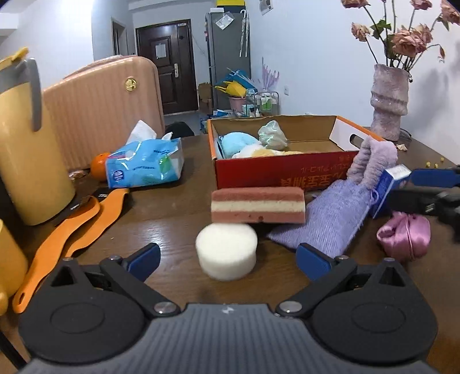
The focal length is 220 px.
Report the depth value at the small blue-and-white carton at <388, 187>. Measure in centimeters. 21.9 centimeters.
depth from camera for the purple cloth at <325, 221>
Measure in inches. 8.1 inches.
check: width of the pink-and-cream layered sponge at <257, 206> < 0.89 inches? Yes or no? No.
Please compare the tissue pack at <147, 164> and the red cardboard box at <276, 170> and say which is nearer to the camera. The red cardboard box.
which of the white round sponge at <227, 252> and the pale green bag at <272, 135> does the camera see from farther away The pale green bag.
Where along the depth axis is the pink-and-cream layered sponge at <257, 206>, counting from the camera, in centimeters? 21.9 centimeters.
